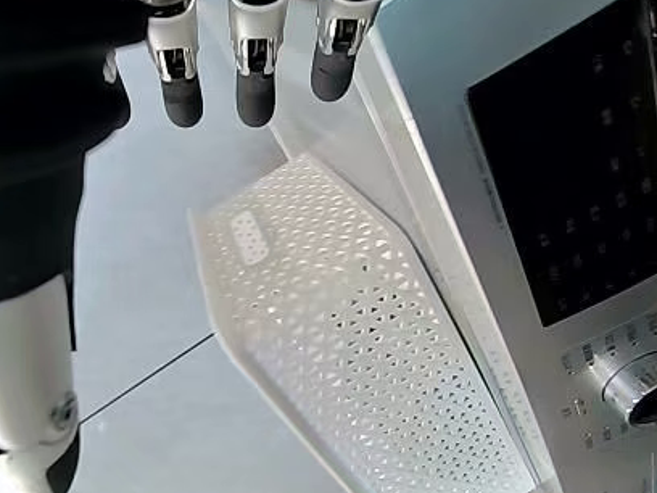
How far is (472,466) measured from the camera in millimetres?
450

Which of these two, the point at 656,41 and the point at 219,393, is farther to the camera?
the point at 219,393

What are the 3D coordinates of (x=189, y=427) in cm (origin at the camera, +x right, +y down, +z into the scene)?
(-23.3, 30.8, 81.6)

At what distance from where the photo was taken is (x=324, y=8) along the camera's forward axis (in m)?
0.169

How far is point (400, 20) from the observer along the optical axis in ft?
0.705

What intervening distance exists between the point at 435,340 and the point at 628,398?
0.115 meters

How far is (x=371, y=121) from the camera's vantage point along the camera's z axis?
0.894ft

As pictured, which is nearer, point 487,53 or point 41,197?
point 41,197

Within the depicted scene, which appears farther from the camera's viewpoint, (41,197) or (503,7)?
(503,7)

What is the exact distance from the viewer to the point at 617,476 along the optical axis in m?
0.401

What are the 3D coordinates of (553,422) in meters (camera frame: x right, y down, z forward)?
(0.141, 0.114, 0.352)

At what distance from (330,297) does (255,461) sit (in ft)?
2.128

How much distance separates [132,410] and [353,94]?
0.687 m

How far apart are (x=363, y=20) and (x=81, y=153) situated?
0.446 feet

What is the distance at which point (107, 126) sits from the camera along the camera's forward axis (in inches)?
2.52

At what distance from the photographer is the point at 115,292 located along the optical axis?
2.289 ft

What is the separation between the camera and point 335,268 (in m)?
0.367

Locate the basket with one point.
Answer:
(364, 358)
